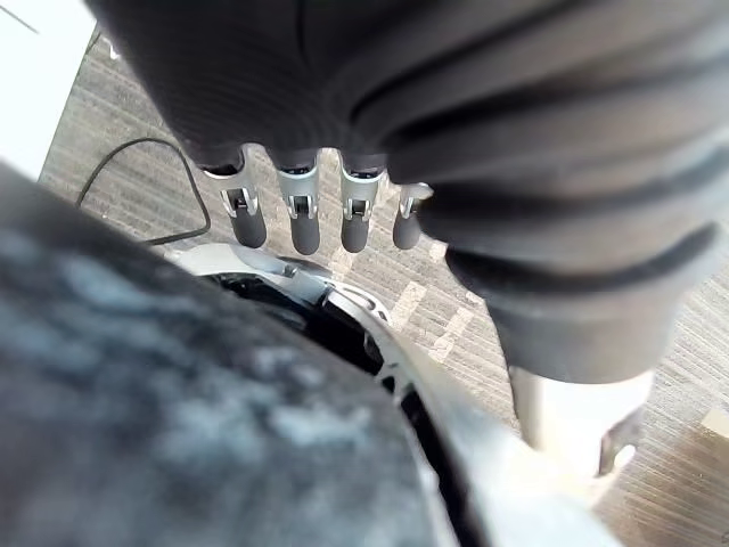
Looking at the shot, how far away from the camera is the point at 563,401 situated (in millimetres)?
79

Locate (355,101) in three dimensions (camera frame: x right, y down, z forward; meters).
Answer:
(-0.003, -0.030, 0.056)

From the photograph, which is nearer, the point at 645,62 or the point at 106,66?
the point at 645,62

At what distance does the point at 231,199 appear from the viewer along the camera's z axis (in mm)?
151

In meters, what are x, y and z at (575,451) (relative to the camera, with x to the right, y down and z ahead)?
(0.049, 0.041, 0.084)

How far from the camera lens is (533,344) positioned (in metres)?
0.072

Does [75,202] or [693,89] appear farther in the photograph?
[75,202]

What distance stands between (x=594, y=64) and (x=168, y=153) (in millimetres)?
732

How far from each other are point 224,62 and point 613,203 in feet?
0.201

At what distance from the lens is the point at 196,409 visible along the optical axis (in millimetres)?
29

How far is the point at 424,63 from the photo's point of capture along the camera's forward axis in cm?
4.4

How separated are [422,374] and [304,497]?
1.47 inches

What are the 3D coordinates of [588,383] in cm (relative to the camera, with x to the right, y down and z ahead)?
(4.6, 2.1, 7.5)

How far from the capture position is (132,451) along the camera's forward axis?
2.4cm

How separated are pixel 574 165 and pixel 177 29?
6.0 centimetres

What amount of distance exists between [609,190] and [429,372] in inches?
1.72

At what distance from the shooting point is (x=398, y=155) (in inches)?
2.46

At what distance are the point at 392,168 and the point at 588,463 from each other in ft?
0.281

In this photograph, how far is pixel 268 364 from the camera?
39mm

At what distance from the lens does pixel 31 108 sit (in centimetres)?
45.5

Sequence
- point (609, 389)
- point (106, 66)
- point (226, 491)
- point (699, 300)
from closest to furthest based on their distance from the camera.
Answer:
point (226, 491) < point (609, 389) < point (106, 66) < point (699, 300)

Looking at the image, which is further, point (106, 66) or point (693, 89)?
point (106, 66)

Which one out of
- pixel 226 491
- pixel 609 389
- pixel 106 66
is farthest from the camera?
pixel 106 66
